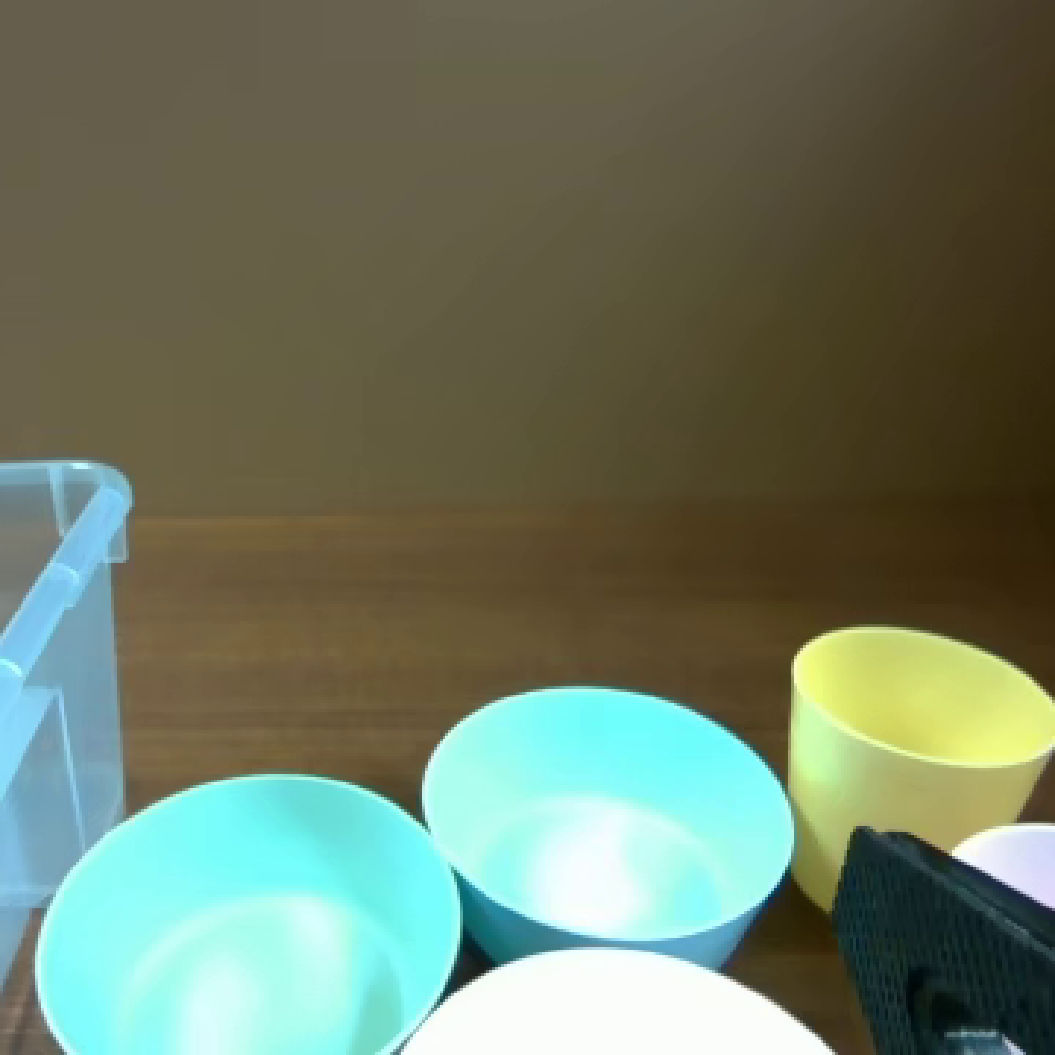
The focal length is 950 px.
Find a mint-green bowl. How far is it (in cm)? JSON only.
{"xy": [250, 936], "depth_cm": 31.6}
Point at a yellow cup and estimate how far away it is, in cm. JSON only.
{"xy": [927, 722], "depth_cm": 33.8}
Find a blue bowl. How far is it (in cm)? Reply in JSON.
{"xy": [608, 816], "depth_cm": 36.6}
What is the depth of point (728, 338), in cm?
60.6
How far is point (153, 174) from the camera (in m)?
0.544
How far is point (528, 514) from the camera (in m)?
0.632
